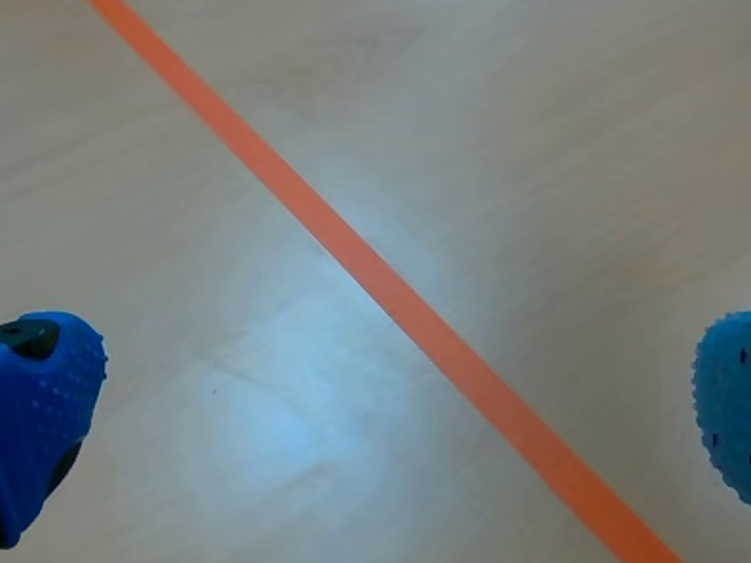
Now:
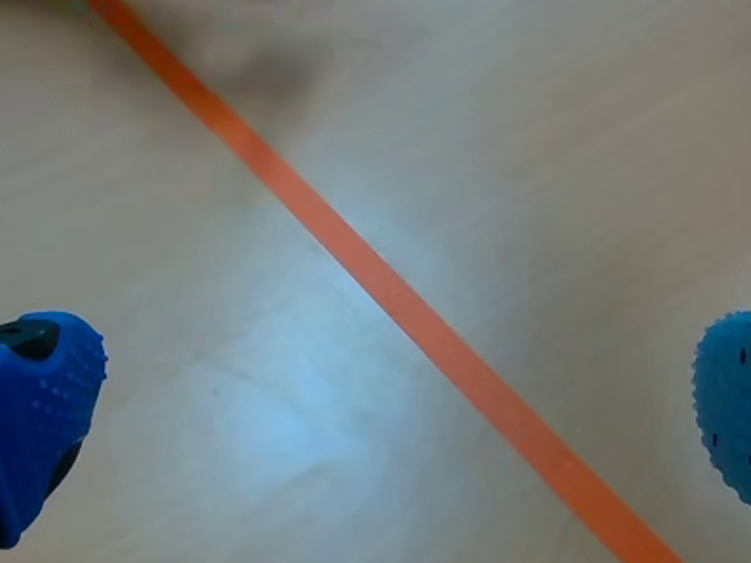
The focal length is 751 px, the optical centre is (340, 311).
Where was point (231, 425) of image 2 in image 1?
[231, 424]
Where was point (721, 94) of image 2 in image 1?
[721, 94]
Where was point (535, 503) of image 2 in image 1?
[535, 503]
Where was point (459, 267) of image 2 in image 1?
[459, 266]
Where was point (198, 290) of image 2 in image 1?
[198, 289]
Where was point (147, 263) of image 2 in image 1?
[147, 262]
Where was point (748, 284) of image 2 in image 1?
[747, 284]
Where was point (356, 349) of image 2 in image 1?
[356, 348]
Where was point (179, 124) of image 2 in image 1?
[179, 123]
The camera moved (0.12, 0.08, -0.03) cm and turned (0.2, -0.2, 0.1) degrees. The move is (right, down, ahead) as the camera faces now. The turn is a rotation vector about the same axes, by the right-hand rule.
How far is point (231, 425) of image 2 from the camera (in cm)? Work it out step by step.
In image 1: (231, 424)
Lens distortion: small
Corrected for the turn = (231, 424) rotated by (-0.2, 0.2, -0.1) degrees = (234, 427)
Disparity in x = 234 − 231 = 3 px, too small to triangulate
Depth by eye ≈ 32.0 cm
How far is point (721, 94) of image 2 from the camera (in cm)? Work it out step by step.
In image 1: (721, 94)
Lens distortion: small
Corrected for the turn = (721, 94) rotated by (-0.2, 0.2, -0.1) degrees = (724, 96)
Disparity in x = 724 − 721 = 3 px, too small to triangulate
Depth by eye ≈ 45.0 cm
